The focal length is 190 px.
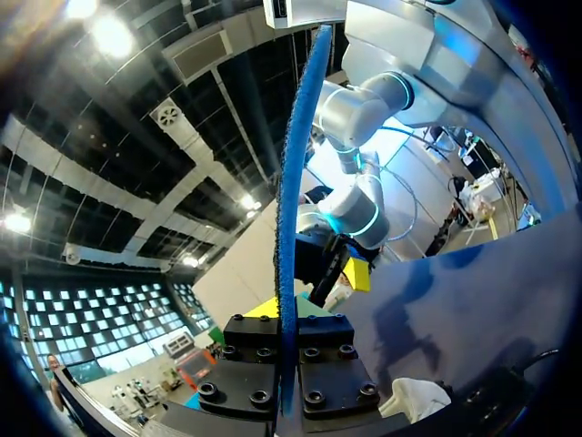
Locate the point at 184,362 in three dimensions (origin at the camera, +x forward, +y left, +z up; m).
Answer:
(2.269, 1.796, -2.385)

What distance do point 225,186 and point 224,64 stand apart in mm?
4356

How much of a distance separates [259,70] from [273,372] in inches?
241.76

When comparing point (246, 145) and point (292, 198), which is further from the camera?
point (246, 145)

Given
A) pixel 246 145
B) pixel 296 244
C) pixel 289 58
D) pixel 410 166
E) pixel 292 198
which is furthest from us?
pixel 246 145

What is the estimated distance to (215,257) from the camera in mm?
8593

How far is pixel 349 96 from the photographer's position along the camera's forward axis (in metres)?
0.329

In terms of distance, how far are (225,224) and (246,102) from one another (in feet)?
17.321

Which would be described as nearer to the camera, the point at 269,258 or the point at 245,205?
the point at 269,258

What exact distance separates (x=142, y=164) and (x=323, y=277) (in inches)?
239.40

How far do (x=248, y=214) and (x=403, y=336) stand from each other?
8597 millimetres

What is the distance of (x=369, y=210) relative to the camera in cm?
40.6

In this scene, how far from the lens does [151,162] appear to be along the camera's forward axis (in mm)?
4403

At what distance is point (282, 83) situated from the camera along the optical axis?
16.426 ft

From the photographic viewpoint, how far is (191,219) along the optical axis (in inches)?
264.52

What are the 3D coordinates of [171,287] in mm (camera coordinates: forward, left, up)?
(7540, 5596, -3042)

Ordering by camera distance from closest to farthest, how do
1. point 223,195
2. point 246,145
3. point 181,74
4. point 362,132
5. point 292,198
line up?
point 292,198 < point 362,132 < point 181,74 < point 246,145 < point 223,195

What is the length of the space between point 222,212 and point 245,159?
8.346ft

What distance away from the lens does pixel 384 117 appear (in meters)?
0.360

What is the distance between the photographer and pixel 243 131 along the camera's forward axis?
5.721m

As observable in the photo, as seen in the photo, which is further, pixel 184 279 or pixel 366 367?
pixel 184 279

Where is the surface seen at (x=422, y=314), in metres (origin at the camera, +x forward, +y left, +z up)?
(0.313, -0.293, -0.201)

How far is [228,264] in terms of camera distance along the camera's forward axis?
93.87 inches
